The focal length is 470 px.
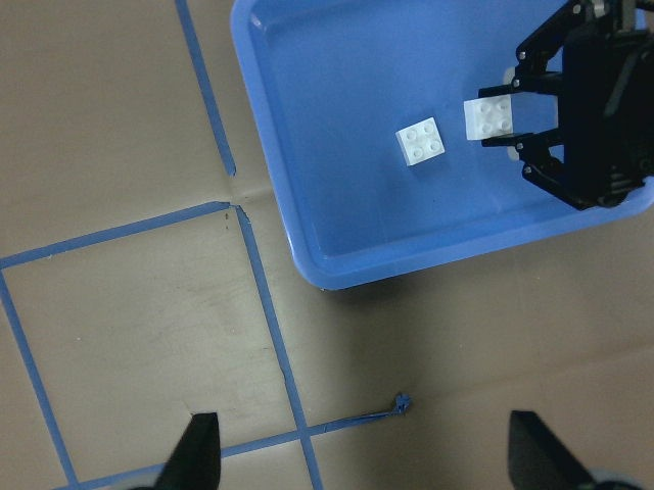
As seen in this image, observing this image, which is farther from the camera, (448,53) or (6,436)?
(6,436)

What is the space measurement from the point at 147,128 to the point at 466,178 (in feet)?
0.970

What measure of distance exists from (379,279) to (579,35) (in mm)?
235

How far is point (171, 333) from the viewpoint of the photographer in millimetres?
460

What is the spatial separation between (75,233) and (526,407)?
47.1cm

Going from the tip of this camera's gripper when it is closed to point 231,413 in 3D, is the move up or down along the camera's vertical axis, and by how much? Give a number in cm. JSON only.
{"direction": "down", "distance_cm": 10.9}

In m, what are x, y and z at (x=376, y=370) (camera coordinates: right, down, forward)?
(0.046, 0.121, 0.467)

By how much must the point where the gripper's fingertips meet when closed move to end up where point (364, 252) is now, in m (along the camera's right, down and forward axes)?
(0.020, -0.052, 0.287)

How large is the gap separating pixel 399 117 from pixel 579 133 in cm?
18.4

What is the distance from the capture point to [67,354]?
462 millimetres

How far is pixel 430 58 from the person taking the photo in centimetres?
42.2

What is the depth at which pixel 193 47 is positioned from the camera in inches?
16.60

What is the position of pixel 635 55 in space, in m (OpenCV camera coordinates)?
(0.162, -0.102, 0.250)

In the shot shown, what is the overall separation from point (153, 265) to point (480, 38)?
36.4cm

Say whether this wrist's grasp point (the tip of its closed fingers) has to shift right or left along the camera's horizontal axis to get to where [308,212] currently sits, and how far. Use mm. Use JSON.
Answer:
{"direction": "left", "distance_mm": 32}

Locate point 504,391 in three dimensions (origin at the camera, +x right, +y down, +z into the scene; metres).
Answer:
(0.174, 0.144, 0.471)

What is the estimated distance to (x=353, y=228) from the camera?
445mm

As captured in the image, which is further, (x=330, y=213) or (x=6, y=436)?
(x=6, y=436)

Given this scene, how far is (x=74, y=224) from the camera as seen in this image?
44.4 centimetres

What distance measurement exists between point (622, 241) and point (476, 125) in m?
0.197

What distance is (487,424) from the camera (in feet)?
1.563

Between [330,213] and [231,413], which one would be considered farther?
[231,413]

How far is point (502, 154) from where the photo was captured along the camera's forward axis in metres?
0.436

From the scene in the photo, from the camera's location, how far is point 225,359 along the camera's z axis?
1.522 ft

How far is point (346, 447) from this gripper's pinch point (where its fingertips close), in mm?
350
